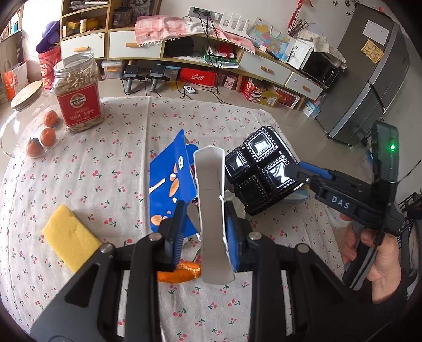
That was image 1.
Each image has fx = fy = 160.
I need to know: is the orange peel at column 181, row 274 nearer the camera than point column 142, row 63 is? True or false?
true
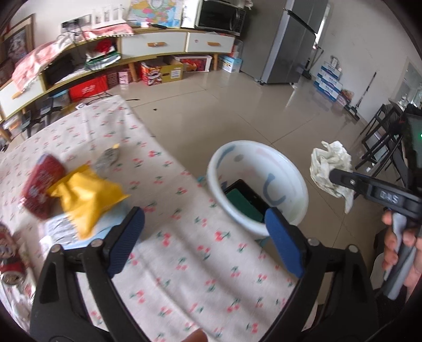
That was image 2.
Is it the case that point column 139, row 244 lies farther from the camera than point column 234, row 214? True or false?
false
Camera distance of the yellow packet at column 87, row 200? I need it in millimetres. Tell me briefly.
Estimated at 118 mm.
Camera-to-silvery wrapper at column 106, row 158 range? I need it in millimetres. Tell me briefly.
Maybe 209 mm.
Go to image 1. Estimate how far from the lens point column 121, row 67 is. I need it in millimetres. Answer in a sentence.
It's roughly 873 mm from the lens.
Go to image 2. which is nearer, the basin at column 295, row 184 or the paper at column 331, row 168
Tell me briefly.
The paper, it seems.
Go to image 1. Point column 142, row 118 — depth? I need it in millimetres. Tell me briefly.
324 mm from the camera.
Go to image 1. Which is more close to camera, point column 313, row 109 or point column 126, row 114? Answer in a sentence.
Point column 126, row 114 is closest.
